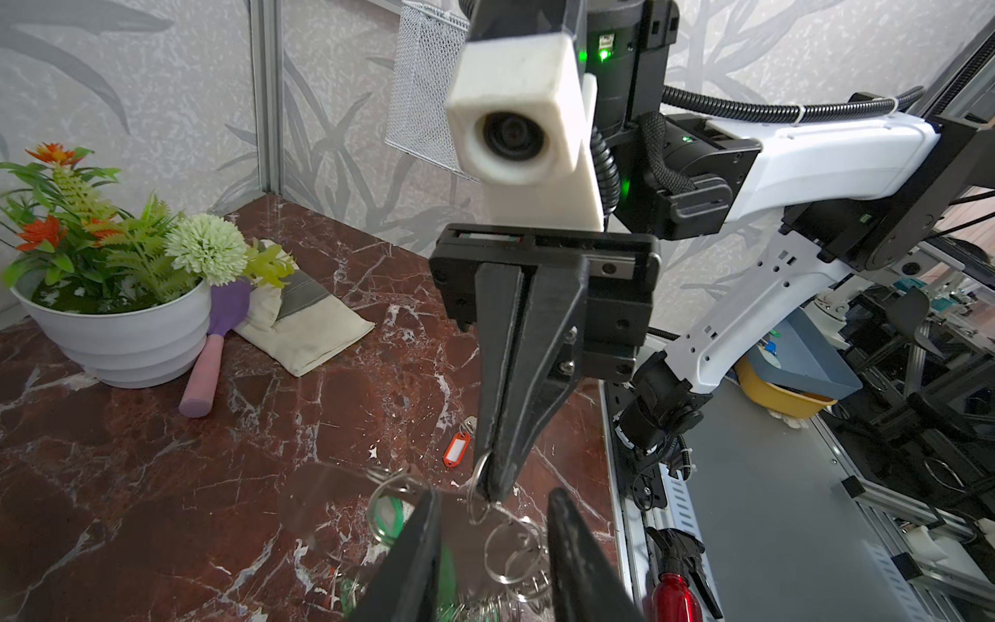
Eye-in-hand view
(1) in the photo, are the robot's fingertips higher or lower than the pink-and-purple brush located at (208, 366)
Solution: Lower.
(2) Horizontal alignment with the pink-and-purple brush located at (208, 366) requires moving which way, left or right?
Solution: left
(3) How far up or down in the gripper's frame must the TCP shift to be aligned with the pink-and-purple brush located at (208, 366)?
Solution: Down by 0.137 meters.
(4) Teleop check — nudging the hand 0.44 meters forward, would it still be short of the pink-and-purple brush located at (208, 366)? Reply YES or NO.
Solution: NO.
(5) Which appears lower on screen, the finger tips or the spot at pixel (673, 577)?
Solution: The spot at pixel (673, 577).
